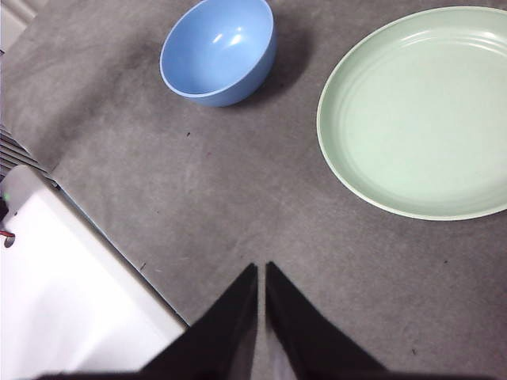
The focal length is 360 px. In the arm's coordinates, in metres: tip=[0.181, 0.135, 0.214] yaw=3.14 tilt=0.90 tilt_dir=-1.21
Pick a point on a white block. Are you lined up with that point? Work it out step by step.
White block: at (72, 294)
Spot straight below the gripper: (359, 325)
Gap right in the image ≈ -0.313 m
Gap up in the image ≈ 0.043 m
Image right, in the arm's axes = (cos(yaw), sin(yaw)) = (cos(3.14), sin(3.14)) = (-1.000, 0.002)
Image up, in the arm's axes = (-sin(yaw), cos(yaw)) = (-0.002, -1.000)
Move = gap right × image right + gap up × image up = -0.313 × (-1.000, 0.002) + 0.043 × (-0.002, -1.000) = (0.313, -0.044) m
Goal = tip + move = (0.181, 0.135) + (0.313, -0.044) = (0.494, 0.091) m
Length of the move = √(0.313² + (-0.044)²) = 0.316 m
Lined up (within 0.02 m)? 0.316 ≥ 0.02, so no
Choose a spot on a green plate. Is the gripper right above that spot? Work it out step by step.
Green plate: at (420, 111)
Spot straight below the gripper: (359, 325)
Gap right in the image ≈ 0.077 m
Gap up in the image ≈ 0.181 m
Image right, in the arm's axes = (cos(yaw), sin(yaw)) = (cos(3.14), sin(3.14)) = (-1.000, 0.002)
Image up, in the arm's axes = (-sin(yaw), cos(yaw)) = (-0.002, -1.000)
Move = gap right × image right + gap up × image up = 0.077 × (-1.000, 0.002) + 0.181 × (-0.002, -1.000) = (-0.077, -0.181) m
Goal = tip + move = (0.181, 0.135) + (-0.077, -0.181) = (0.104, -0.046) m
Length of the move = √((-0.077)² + (-0.181)²) = 0.197 m
Lined up (within 0.02 m)? 0.197 ≥ 0.02, so no
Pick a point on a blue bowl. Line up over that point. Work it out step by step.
Blue bowl: at (219, 49)
Spot straight below the gripper: (359, 325)
Gap right in the image ≈ -0.130 m
Gap up in the image ≈ 0.325 m
Image right, in the arm's axes = (cos(yaw), sin(yaw)) = (cos(3.14), sin(3.14)) = (-1.000, 0.002)
Image up, in the arm's axes = (-sin(yaw), cos(yaw)) = (-0.002, -1.000)
Move = gap right × image right + gap up × image up = -0.130 × (-1.000, 0.002) + 0.325 × (-0.002, -1.000) = (0.129, -0.325) m
Goal = tip + move = (0.181, 0.135) + (0.129, -0.325) = (0.310, -0.190) m
Length of the move = √(0.129² + (-0.325)²) = 0.350 m
Already lined up (within 0.02 m)? 0.350 ≥ 0.02, so no
